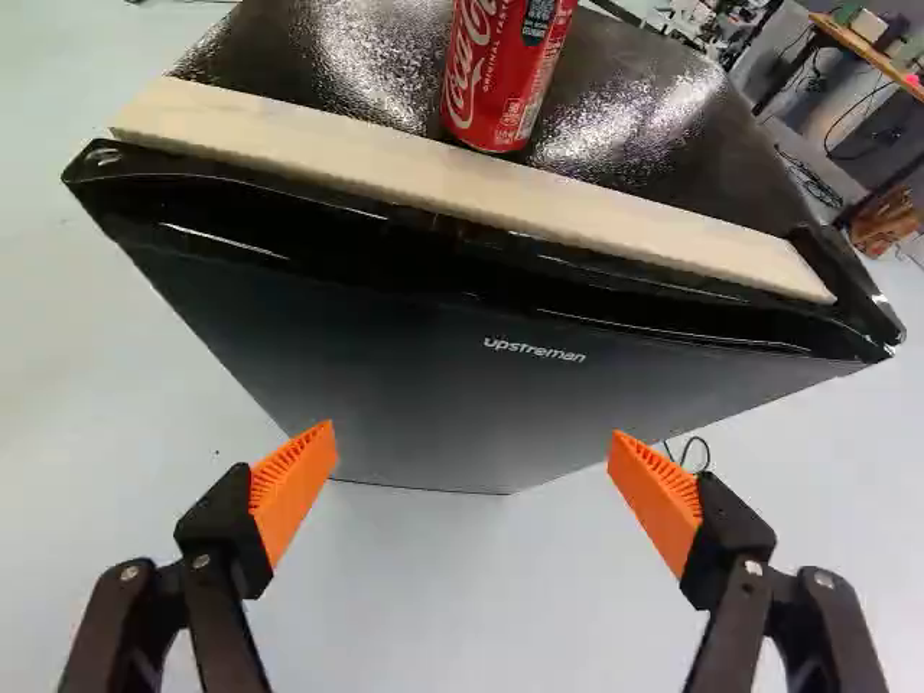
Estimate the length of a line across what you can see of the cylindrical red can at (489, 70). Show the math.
Physical span ≈ 5.7 cm
Endpoints: (446, 64), (550, 79)
Span in pixels = √((550 − 446)² + (79 − 64)²) = 105 px
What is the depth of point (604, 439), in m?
0.409
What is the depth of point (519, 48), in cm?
16.1
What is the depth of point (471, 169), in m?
0.200
